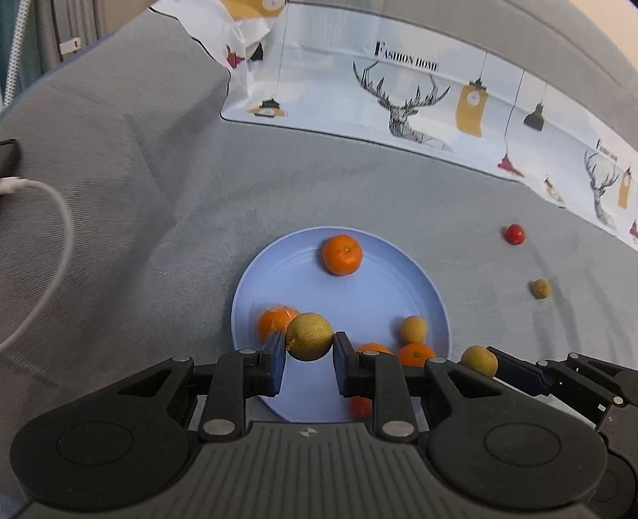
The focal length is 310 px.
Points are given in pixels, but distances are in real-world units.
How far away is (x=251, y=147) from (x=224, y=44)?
0.167m

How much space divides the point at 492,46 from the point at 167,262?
650 mm

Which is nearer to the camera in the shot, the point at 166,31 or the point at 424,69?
the point at 166,31

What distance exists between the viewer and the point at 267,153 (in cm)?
38.5

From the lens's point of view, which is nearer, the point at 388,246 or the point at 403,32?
the point at 388,246

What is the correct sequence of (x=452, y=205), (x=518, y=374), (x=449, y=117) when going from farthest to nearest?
(x=449, y=117) → (x=452, y=205) → (x=518, y=374)

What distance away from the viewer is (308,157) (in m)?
0.396

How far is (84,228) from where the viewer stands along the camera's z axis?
150 millimetres

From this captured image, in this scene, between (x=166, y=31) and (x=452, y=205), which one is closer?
(x=166, y=31)

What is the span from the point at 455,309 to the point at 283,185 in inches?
9.60

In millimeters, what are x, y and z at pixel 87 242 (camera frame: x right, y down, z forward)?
(-147, -11, 152)

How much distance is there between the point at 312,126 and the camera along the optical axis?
443 millimetres

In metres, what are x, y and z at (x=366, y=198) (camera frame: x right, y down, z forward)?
(0.060, -0.076, 0.374)

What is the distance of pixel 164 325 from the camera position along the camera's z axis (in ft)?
0.759

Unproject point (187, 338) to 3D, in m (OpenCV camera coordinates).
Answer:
(-0.110, 0.066, 0.232)

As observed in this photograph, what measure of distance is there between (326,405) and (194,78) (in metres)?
0.352

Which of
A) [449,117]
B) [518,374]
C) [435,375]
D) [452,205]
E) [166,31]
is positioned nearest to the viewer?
[435,375]

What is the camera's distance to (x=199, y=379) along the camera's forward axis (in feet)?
0.293

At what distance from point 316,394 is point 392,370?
0.157m

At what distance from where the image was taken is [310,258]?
29.5 centimetres

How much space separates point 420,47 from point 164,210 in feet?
1.668

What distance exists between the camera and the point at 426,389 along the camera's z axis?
90 millimetres

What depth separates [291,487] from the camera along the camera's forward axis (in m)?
0.043
